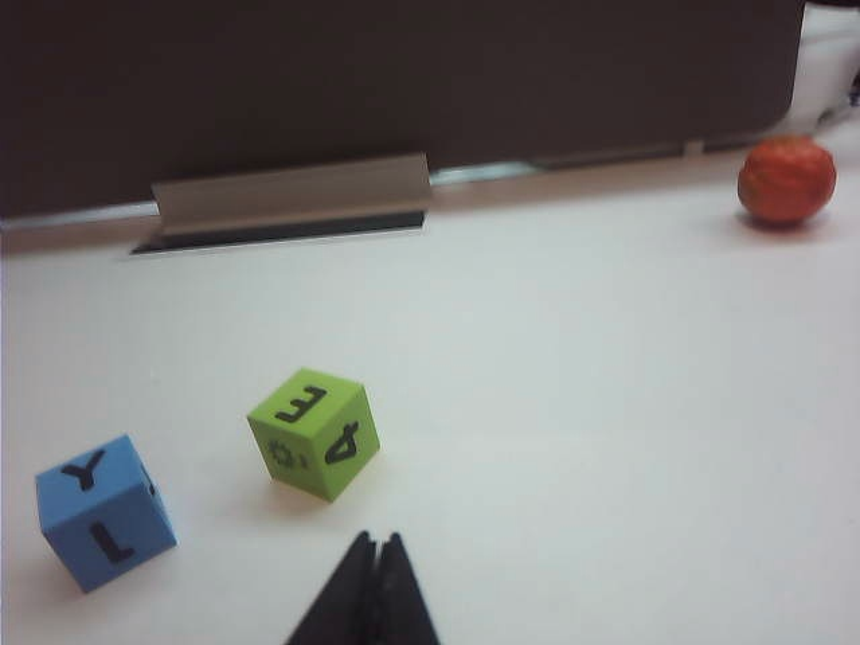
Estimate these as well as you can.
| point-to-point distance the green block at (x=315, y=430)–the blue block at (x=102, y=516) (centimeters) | 11.5 |
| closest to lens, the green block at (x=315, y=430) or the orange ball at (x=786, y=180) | green block |
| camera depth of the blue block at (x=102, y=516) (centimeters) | 31.8 |
